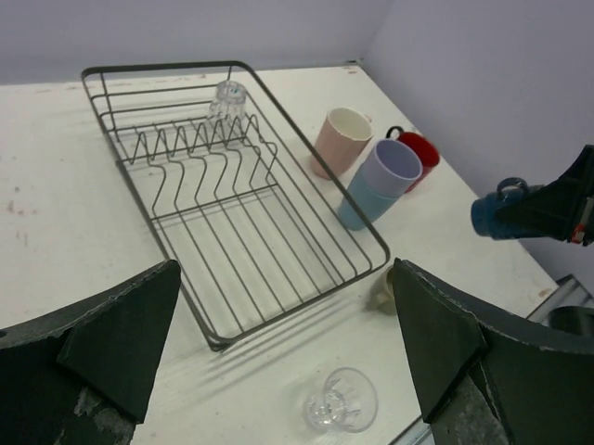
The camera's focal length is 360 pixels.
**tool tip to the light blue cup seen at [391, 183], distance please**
About 392 millimeters straight-line.

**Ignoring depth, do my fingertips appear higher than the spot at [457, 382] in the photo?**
Yes.

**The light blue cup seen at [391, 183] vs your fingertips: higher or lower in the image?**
The light blue cup seen at [391, 183] is higher in the image.

